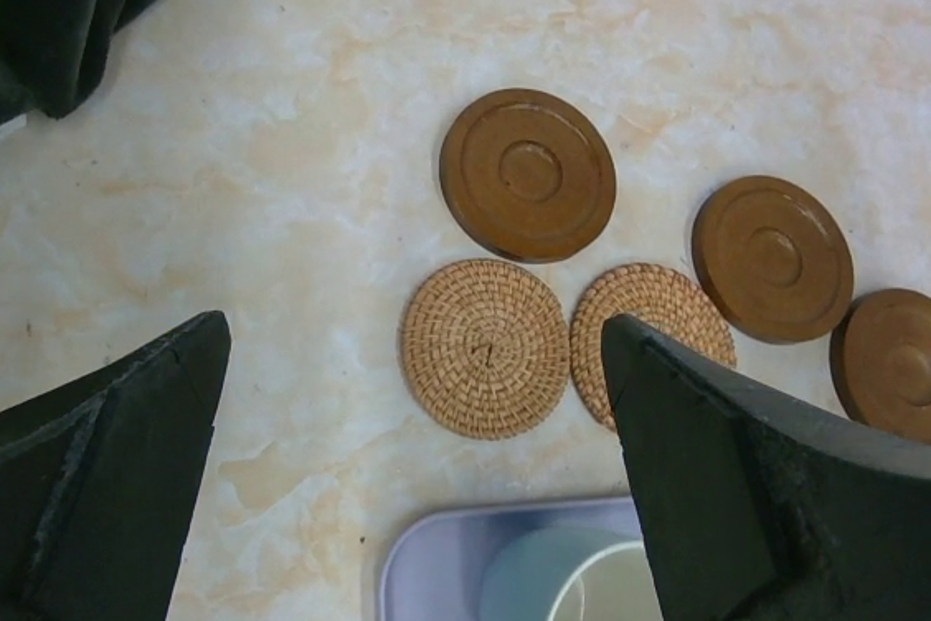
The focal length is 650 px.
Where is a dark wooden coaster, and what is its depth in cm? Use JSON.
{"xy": [882, 347], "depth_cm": 40.3}
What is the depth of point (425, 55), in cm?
40.3
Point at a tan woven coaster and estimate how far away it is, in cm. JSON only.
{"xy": [486, 329], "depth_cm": 35.5}
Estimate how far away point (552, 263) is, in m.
0.381
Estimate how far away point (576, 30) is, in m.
0.433
